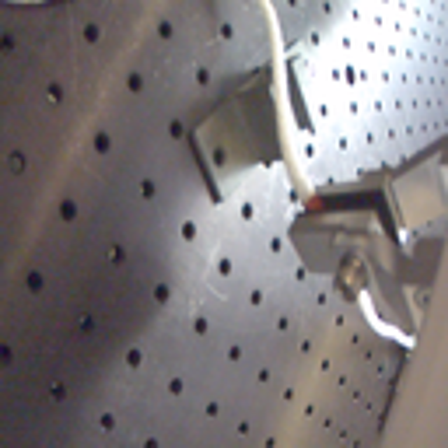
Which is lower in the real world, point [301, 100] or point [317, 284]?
point [317, 284]
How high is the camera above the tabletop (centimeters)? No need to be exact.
~15 cm
